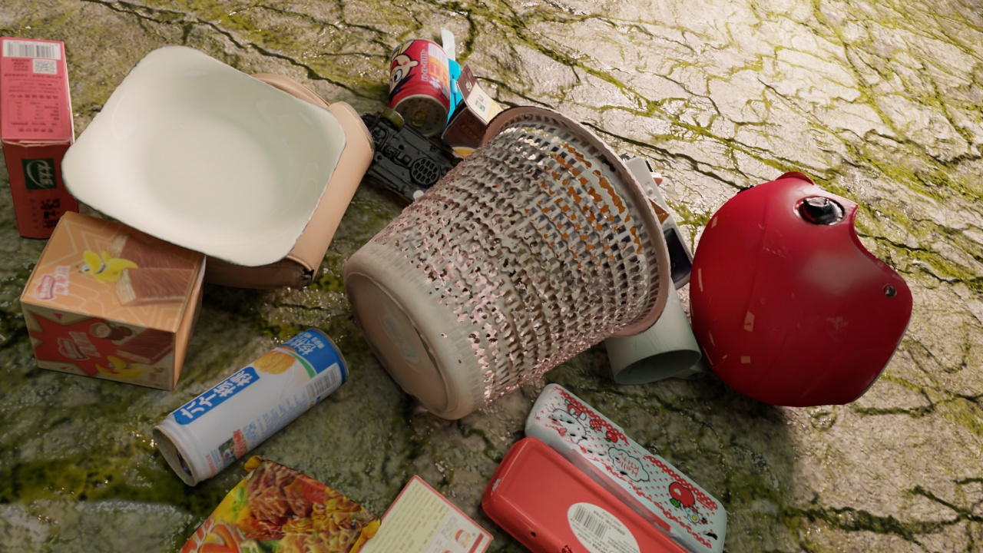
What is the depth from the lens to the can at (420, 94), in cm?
77.1
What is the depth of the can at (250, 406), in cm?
51.8
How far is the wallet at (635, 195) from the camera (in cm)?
73.1
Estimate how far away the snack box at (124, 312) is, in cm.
50.1
